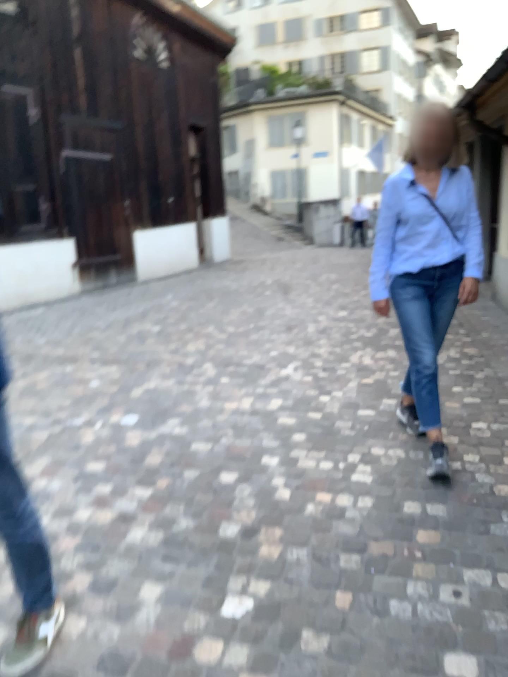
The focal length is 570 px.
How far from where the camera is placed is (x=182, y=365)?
15.0 ft

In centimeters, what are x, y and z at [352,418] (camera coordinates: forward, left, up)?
(333, -58, -51)

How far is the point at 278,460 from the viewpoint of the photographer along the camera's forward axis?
287 centimetres

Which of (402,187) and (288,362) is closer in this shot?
(402,187)

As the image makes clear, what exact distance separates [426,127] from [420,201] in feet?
1.07

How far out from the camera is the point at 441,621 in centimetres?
176

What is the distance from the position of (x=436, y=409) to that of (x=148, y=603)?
167 centimetres

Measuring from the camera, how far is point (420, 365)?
8.98ft

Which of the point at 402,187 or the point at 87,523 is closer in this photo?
the point at 87,523

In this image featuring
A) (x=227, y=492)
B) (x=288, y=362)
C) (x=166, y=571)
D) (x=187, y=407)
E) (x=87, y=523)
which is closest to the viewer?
(x=166, y=571)

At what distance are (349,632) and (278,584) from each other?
1.02ft

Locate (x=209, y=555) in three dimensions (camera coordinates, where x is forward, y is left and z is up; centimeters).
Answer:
(214, 16, -84)

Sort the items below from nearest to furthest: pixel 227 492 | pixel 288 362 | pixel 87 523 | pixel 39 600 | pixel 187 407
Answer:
pixel 39 600 → pixel 87 523 → pixel 227 492 → pixel 187 407 → pixel 288 362

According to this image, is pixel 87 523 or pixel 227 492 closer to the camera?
pixel 87 523

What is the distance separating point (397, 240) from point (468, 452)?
43.0 inches

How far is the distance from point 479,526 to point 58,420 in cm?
247

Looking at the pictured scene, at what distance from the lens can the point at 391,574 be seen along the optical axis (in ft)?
6.49

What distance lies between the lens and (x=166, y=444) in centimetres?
312

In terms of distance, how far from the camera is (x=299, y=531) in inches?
88.7

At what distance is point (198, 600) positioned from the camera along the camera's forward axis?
1.90m

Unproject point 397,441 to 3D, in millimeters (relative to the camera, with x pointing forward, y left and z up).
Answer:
(2963, -748, -575)

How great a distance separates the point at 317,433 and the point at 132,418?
116 centimetres

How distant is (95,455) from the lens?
304cm
